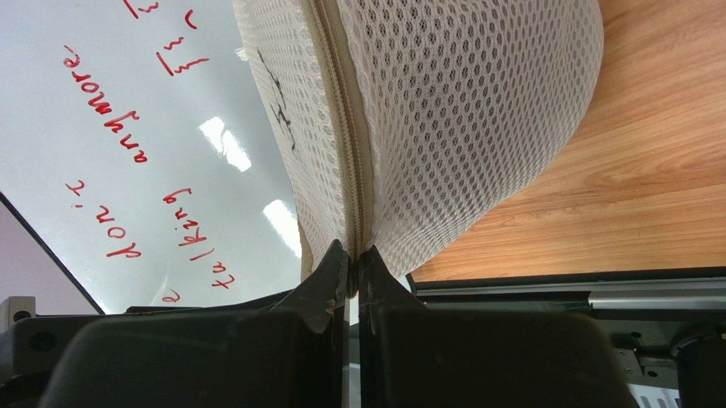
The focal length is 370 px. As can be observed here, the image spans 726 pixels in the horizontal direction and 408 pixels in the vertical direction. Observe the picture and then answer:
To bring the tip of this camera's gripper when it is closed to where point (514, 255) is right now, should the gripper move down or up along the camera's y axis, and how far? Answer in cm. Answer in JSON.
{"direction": "down", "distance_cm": 2.7}

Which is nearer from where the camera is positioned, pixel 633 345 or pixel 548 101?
pixel 548 101

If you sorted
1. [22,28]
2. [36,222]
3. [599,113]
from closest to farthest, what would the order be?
[599,113], [22,28], [36,222]

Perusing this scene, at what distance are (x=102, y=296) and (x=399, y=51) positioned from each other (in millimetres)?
391

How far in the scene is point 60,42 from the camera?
0.27m

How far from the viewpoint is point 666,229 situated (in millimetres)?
230

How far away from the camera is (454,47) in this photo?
0.11 meters

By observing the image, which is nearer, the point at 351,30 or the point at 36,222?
the point at 351,30

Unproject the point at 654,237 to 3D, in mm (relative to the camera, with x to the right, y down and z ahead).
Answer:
(193, 23, 236)

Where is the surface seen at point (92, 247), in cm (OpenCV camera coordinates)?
(-24.7, 4.2, 33.7)

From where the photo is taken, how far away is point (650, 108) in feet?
0.66

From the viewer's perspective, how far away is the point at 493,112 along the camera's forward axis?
0.13 m

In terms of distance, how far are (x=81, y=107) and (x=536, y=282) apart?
15.75 inches

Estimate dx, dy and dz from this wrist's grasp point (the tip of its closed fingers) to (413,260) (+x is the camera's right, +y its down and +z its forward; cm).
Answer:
(2.5, 0.8, 1.1)

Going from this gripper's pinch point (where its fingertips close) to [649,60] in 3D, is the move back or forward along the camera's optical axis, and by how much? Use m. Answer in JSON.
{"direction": "forward", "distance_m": 0.042}

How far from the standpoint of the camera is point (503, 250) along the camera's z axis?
307 mm

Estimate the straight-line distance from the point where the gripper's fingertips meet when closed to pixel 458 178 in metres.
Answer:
0.05

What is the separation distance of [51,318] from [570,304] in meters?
0.34

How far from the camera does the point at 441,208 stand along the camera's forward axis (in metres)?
0.14

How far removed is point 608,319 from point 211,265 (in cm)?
34.1

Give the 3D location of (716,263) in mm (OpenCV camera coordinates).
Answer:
(222, 38, 225)

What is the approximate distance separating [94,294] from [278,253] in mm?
191

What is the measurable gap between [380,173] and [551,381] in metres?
0.09

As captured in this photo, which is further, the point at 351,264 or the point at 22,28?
the point at 22,28

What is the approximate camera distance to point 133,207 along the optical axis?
0.32 meters

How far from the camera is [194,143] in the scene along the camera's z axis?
30.2 centimetres

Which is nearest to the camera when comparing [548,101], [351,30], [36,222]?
[351,30]
